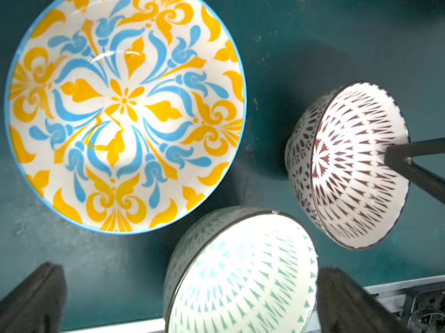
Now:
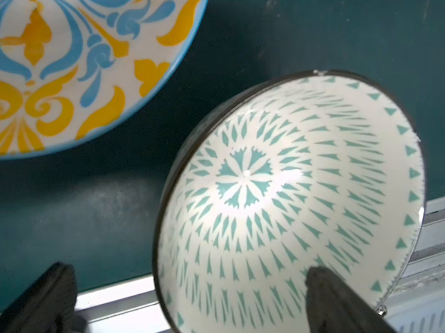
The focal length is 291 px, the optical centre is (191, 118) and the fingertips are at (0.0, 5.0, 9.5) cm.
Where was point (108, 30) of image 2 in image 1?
[159, 153]
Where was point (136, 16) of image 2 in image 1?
[182, 153]
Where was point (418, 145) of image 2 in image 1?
[316, 259]
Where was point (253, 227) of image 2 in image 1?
[210, 296]
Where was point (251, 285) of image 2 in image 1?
out of view
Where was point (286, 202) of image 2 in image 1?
[235, 281]
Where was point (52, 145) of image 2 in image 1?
[136, 229]
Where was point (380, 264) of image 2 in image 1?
[288, 331]
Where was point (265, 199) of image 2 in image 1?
[222, 277]
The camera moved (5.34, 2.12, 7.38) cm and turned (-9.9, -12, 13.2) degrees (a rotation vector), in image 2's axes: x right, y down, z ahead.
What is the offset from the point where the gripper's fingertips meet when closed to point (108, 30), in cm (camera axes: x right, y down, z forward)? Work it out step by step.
In image 1: (159, 153)
Lens distortion: small
Corrected for the turn = (159, 153) rotated by (9.9, 12, -13.2) degrees = (223, 102)
Shift in x = 223 − 108 = 115 px
Pixels from centre = 223 − 191 = 32 px
Depth = (focal length × move right − pixels from centre × move ahead) / shift = (291 × 5.34 − 32 × 7.38) / 115 = (1553.94 − 236.16) / 115 = 1317.78 / 115 = 11.5 cm
Right of the camera ≈ -3.2 cm
Down from the camera ≈ -3.2 cm
From the fingertips = (right, down, depth) − fingertips = (-3.2, -3.2, 11.5) − (0.0, 5.0, 9.5) = (-3.2, -8.2, 2.0) cm
Is that point where the fingertips would close? no
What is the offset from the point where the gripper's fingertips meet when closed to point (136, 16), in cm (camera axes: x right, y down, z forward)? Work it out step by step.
In image 1: (182, 153)
Lens distortion: small
Corrected for the turn = (182, 153) rotated by (9.9, 12, -13.2) degrees = (246, 97)
Shift in x = 246 − 136 = 110 px
Pixels from centre = 246 − 191 = 55 px
Depth = (focal length × move right − pixels from centre × move ahead) / shift = (291 × 5.34 − 55 × 7.38) / 110 = (1553.94 − 405.9) / 110 = 1148.04 / 110 = 10.4 cm
Right of the camera ≈ -1.9 cm
Down from the camera ≈ -3.4 cm
From the fingertips = (right, down, depth) − fingertips = (-1.9, -3.4, 10.4) − (0.0, 5.0, 9.5) = (-1.9, -8.4, 0.9) cm
Is that point where the fingertips would close? no
